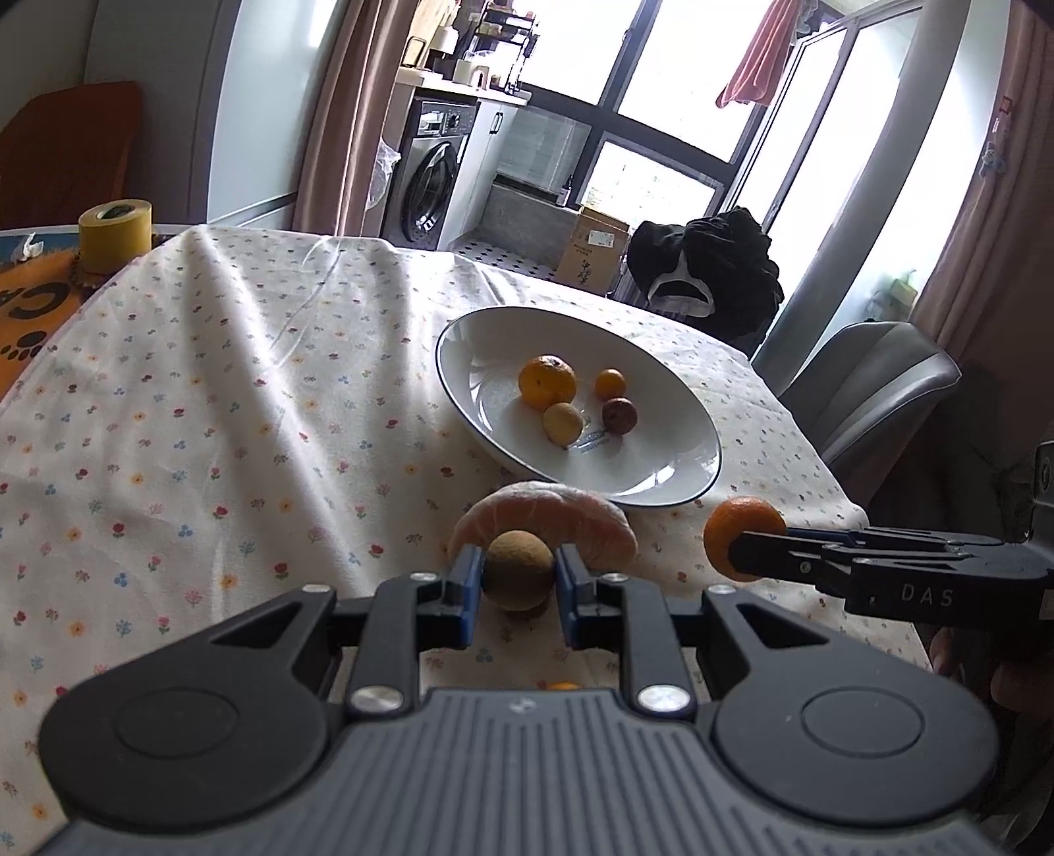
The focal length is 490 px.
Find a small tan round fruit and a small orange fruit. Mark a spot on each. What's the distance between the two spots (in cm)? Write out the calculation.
Small tan round fruit: at (561, 423), depth ≈ 31.9 cm
Small orange fruit: at (547, 378), depth ≈ 33.2 cm
Difference in the image plane ≈ 3.2 cm
Depth difference = 33.2 - 31.9 = 1.3 cm
Straight-line distance = √(difference in the image plane² + depth difference²) = √(3.2² + 1.3²) = 3.5 cm
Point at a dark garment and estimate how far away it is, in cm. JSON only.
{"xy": [726, 247], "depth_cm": 115.0}
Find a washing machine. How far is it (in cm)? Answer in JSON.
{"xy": [437, 132], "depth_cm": 152.7}
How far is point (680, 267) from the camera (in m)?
1.206
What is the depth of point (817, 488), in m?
0.420
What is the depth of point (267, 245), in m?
0.429
